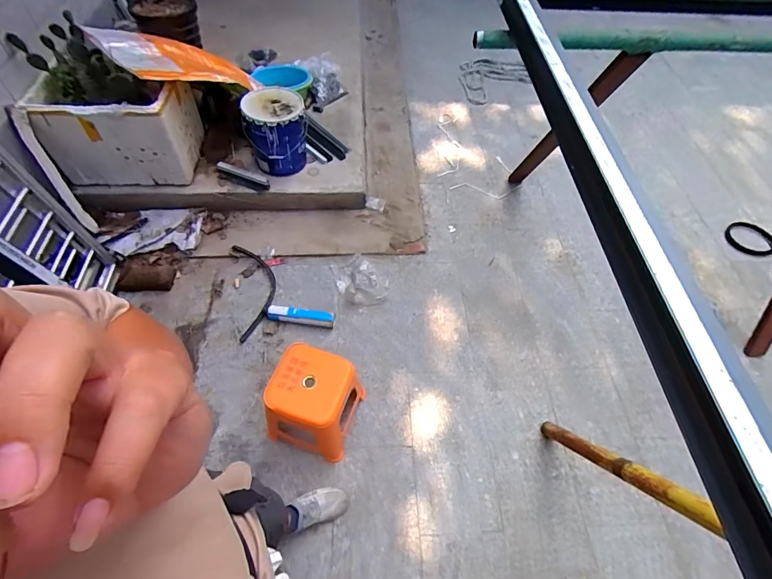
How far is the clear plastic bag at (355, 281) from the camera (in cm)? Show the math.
Opposite edges: (334, 281), (388, 281)
True size: about 25.5 cm
Size in the image = 388 - 334 = 54 px
Focal length: about 400 px
Distance from the camera = focal length * true size / size in the image = 400 * 25.5 / 54 = 188.9 cm
